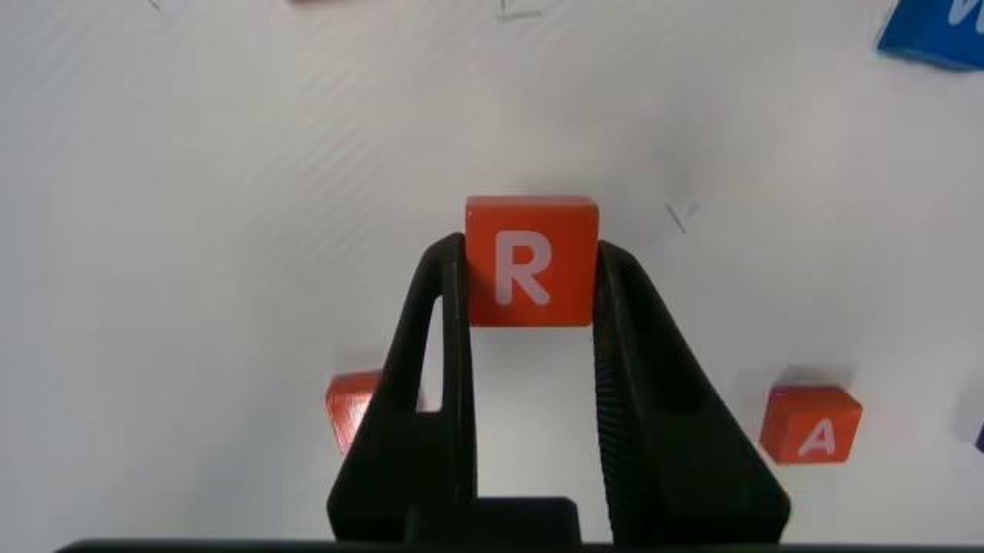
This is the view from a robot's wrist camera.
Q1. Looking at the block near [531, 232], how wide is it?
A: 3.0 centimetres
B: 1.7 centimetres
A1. A

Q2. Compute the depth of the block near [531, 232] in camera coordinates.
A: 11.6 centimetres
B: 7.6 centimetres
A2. A

